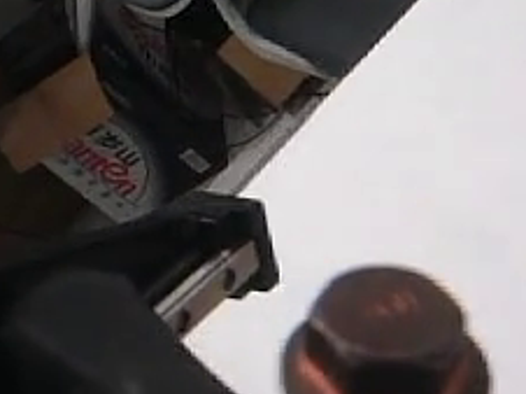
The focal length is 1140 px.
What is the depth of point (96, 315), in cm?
17.2
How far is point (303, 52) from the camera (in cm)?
141.3
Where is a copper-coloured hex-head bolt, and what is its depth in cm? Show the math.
Pixel: (382, 369)
Endpoints: (285, 360), (485, 360)
Size in the image = 485 - 285 = 200 px
Actual size ~ 1.8 cm
Depth = focal length * actual size / size in the image = 1140 * 1.8 / 200 = 10.3 cm
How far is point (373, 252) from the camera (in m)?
0.619
